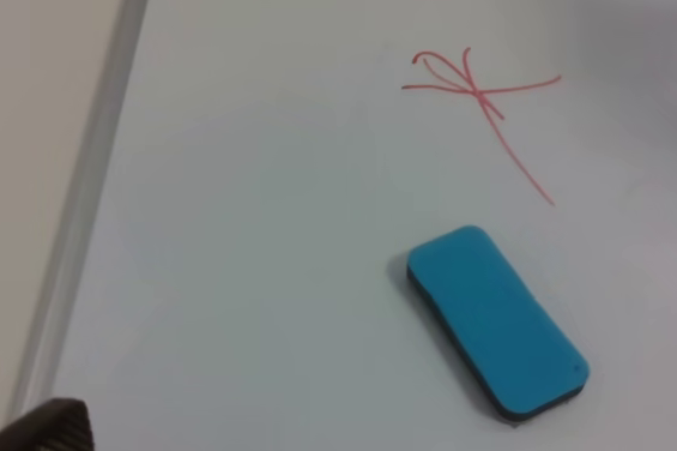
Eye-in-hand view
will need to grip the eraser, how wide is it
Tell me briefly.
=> roughly 47 millimeters
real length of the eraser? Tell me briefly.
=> 104 millimeters end to end.
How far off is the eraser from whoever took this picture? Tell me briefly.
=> Close to 370 millimeters.
